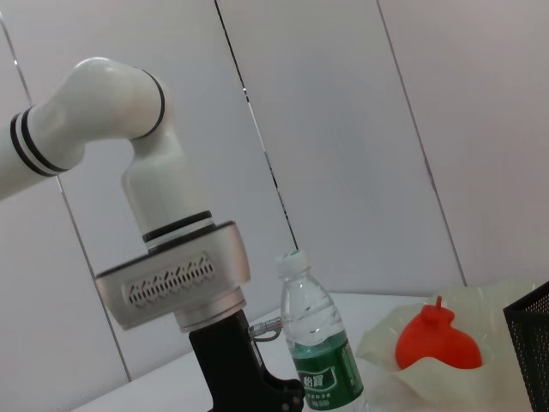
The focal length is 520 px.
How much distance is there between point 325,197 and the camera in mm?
976

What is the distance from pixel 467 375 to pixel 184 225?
270 millimetres

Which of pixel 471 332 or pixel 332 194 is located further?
pixel 332 194

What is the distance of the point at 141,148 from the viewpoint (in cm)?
41.0

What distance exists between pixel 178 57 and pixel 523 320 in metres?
0.820

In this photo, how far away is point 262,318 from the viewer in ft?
3.399

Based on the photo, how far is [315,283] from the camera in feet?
1.707

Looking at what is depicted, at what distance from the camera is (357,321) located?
82.7 centimetres

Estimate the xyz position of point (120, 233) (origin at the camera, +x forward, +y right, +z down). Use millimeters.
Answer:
(935, -286, 48)

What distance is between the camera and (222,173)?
3.386 ft

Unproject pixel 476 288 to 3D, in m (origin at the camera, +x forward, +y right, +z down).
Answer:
(0.635, 0.238, 0.099)

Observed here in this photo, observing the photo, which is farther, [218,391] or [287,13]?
[287,13]

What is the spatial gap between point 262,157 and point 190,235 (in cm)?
69.4

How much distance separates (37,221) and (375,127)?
1.889ft

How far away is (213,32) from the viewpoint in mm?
1042

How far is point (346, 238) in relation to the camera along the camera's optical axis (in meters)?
0.964

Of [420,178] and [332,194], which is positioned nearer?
[420,178]

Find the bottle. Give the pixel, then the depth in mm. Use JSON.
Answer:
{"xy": [319, 343], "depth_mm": 498}
